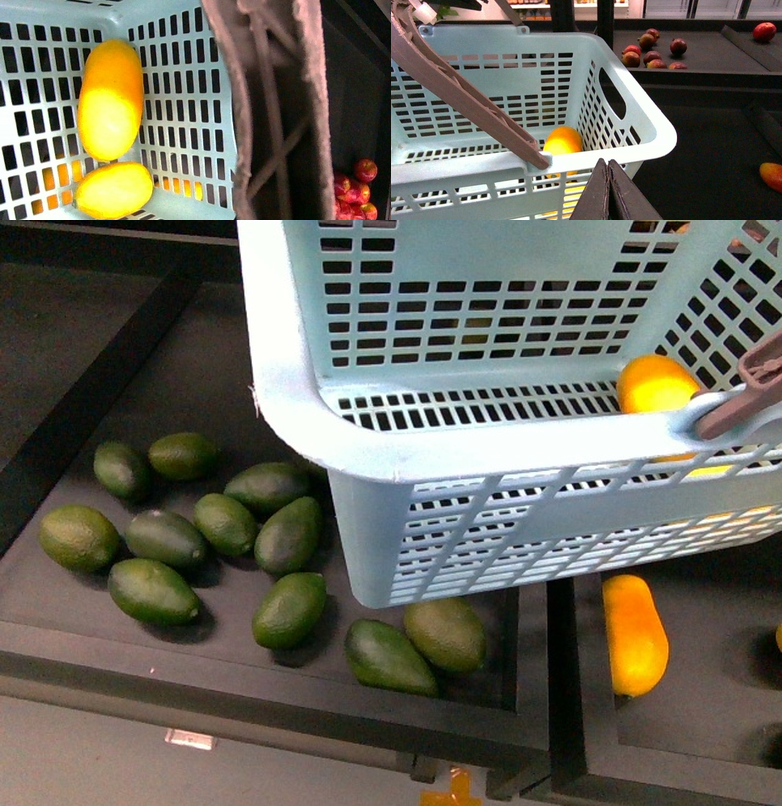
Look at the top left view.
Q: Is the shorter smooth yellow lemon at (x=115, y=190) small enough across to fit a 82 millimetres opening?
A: Yes.
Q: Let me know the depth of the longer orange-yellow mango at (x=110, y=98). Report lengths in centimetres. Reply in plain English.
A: The longer orange-yellow mango at (x=110, y=98) lies at roughly 27.5 centimetres from the camera.
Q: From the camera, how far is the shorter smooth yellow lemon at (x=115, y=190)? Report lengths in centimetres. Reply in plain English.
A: The shorter smooth yellow lemon at (x=115, y=190) is at a depth of 30.1 centimetres.
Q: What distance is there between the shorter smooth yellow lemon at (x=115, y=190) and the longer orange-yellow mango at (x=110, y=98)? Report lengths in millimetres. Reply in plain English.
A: The vector from the shorter smooth yellow lemon at (x=115, y=190) to the longer orange-yellow mango at (x=110, y=98) has a length of 86 millimetres.
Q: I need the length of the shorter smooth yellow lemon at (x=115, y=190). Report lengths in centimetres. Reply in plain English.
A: The estimate for the length of the shorter smooth yellow lemon at (x=115, y=190) is 7.3 centimetres.
